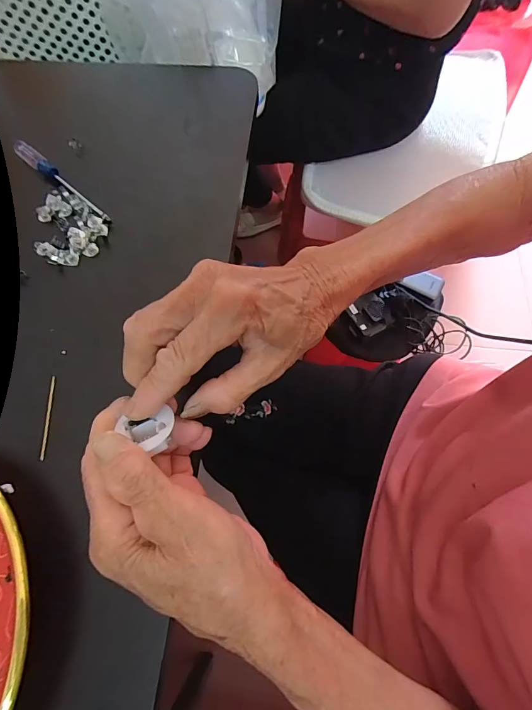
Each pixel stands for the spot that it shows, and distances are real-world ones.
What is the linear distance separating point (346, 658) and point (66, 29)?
74.0 centimetres

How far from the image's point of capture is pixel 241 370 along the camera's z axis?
0.654 ft

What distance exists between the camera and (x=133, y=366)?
7.51 inches

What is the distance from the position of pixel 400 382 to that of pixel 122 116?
53.4 centimetres

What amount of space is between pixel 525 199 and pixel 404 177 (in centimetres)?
58.2

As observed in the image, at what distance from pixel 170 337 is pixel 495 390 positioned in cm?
27.4

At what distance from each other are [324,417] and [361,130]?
2.222 feet

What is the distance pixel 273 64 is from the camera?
508 mm

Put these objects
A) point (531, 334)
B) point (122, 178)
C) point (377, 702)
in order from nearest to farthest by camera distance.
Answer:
1. point (377, 702)
2. point (122, 178)
3. point (531, 334)

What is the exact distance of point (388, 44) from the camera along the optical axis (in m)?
0.577

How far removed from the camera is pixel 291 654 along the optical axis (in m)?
0.157

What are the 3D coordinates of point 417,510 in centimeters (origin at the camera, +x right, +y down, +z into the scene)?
(12.7, 13.1, 29.3)

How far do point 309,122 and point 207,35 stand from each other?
451mm

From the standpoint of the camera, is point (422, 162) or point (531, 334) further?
point (531, 334)

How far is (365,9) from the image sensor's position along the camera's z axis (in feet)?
1.790

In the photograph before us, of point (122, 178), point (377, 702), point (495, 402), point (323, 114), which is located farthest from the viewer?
point (323, 114)

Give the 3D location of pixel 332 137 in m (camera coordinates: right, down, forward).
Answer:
(0.148, -0.488, 0.799)

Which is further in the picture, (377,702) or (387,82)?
(387,82)

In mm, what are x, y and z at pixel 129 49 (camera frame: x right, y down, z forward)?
(-194, -433, 507)

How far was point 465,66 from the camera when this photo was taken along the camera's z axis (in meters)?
0.887

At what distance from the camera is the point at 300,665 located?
0.160 metres

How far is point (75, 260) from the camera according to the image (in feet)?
0.958

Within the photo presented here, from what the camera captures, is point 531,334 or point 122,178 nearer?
point 122,178
